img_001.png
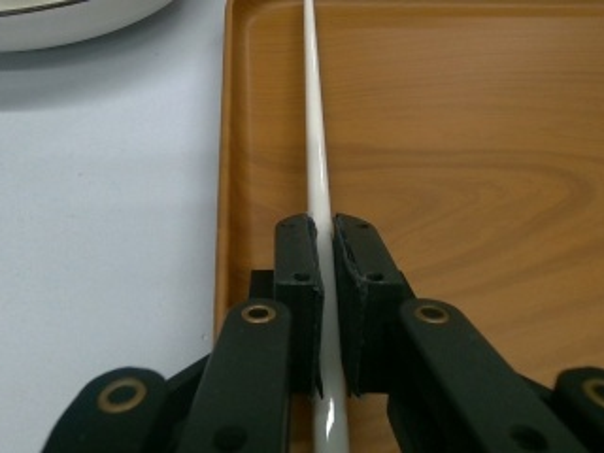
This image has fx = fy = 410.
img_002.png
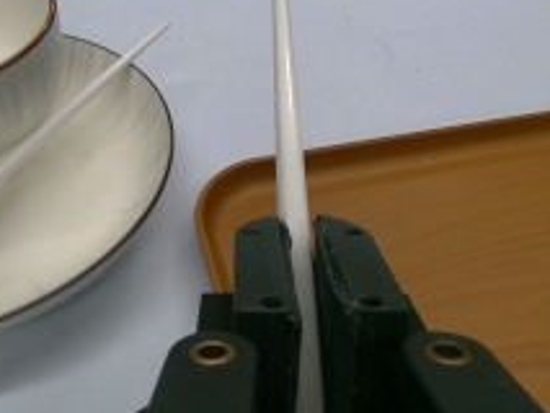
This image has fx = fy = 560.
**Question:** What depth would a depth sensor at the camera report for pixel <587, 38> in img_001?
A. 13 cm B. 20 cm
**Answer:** B. 20 cm

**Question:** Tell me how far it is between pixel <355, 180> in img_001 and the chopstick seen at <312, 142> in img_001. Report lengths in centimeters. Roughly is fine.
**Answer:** 2 cm

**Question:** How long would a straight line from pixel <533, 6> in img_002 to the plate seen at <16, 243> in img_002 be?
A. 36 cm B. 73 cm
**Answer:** A. 36 cm

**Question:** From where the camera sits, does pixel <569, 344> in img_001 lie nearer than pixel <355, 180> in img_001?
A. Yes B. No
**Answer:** A. Yes

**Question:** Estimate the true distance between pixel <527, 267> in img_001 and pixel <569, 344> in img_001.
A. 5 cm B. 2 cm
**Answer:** B. 2 cm

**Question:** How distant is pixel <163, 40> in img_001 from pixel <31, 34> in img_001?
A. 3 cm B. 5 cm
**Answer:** B. 5 cm

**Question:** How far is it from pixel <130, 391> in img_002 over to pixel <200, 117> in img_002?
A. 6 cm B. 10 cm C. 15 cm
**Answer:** C. 15 cm

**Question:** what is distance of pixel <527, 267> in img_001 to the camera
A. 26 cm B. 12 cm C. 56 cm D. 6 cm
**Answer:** B. 12 cm

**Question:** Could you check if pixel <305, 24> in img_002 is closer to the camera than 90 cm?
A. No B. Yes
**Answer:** B. Yes

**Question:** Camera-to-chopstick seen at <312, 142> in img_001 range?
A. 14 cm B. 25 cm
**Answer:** A. 14 cm

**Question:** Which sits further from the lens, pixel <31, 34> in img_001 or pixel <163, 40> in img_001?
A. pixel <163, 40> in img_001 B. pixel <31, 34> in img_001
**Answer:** A. pixel <163, 40> in img_001

